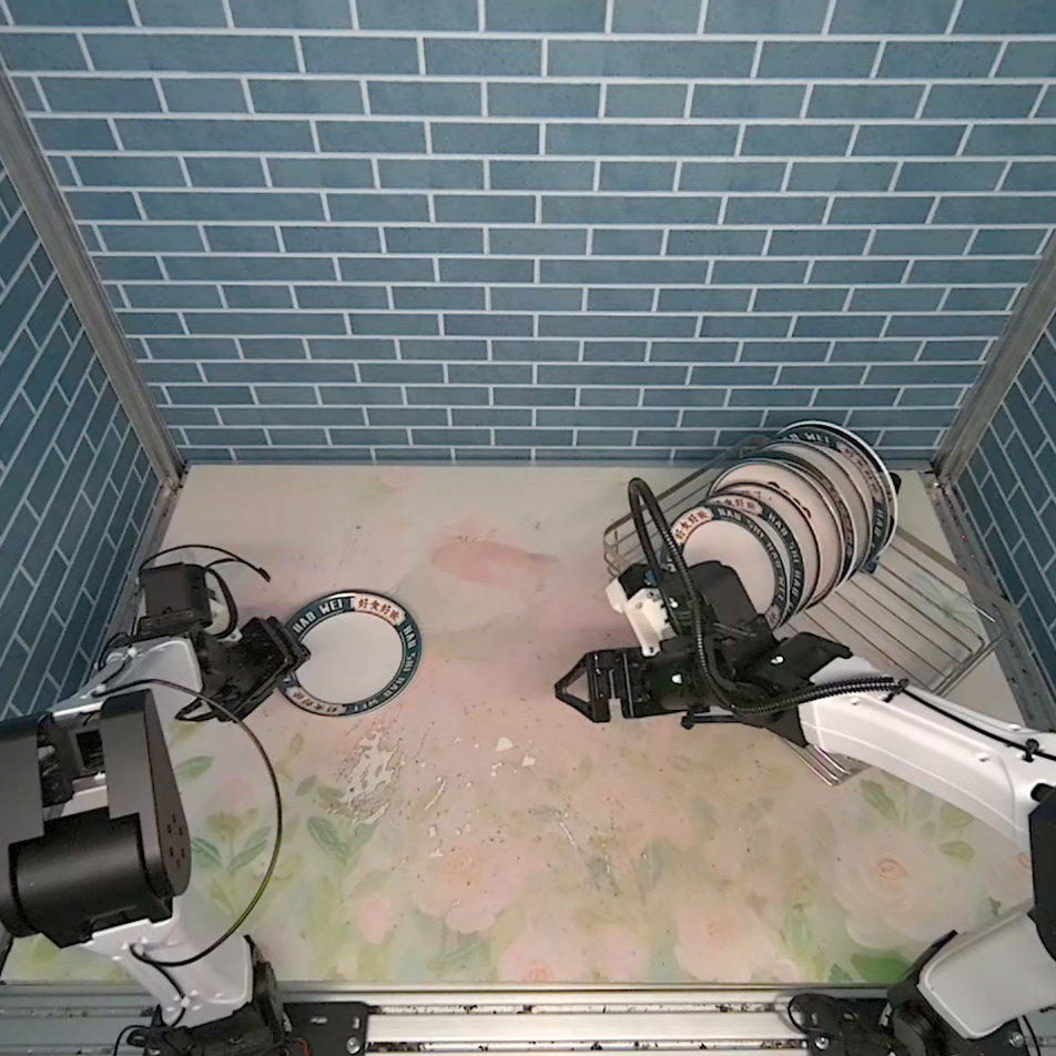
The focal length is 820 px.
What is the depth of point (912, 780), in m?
0.560
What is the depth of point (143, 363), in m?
1.124
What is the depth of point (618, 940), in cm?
82.3
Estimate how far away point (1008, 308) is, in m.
1.071
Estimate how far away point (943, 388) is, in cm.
117.3
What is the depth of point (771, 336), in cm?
109.3
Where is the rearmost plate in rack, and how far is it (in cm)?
(825, 425), 100.6 cm
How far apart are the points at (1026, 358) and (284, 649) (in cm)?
101.8
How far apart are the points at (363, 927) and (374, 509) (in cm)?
57.3
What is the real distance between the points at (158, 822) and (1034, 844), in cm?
49.9
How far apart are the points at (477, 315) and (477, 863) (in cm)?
66.8
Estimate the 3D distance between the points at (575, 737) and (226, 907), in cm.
41.0
